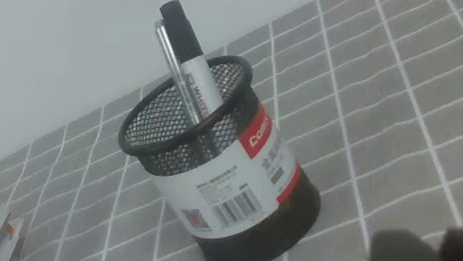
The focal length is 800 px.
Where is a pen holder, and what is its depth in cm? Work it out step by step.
Position in the image: (218, 163)
Edges: (165, 199), (280, 137)
Size in pixels = sqrt((280 - 165)^2 + (199 - 137)^2) = 131 px
Actual size ≈ 7.5 cm
Distance from the camera = focal length * actual size / size in pixels = 800 * 7.5 / 131 = 45.8 cm
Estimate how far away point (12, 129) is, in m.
0.893
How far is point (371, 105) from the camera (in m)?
0.544
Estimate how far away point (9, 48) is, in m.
0.841
